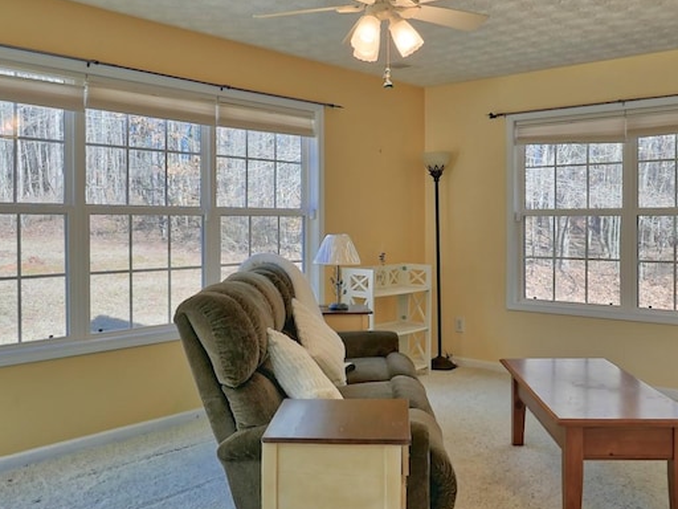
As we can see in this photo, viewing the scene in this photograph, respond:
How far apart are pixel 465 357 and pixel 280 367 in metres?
3.23

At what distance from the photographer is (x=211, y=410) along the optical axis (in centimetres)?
199

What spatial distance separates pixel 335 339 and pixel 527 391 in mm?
979

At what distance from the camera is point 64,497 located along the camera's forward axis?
2663 millimetres

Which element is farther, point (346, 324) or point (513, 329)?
point (513, 329)

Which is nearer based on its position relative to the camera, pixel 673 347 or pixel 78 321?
pixel 78 321

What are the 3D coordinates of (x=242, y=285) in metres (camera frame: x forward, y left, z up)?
(2.28, 0.38, -0.12)

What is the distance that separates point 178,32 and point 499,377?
137 inches

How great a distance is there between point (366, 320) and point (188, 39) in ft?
7.10

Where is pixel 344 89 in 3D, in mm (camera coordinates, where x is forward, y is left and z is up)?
(4502, -49, 1333)

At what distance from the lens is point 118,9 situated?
3.19 meters

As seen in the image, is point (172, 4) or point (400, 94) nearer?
point (172, 4)

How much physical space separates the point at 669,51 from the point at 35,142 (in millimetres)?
4106

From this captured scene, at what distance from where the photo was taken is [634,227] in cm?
412

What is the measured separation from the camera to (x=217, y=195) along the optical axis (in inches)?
150

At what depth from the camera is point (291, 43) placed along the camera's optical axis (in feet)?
12.4

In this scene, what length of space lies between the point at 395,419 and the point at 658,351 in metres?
3.28

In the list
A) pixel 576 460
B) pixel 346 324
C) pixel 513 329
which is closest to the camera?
pixel 576 460

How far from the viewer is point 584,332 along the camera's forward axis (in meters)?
4.37

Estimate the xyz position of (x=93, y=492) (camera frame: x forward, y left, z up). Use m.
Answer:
(2.71, 1.13, -1.10)

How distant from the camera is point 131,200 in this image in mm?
3425

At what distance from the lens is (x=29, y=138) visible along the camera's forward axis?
3.04 metres

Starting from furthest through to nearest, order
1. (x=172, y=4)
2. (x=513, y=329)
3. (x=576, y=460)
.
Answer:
(x=513, y=329)
(x=172, y=4)
(x=576, y=460)
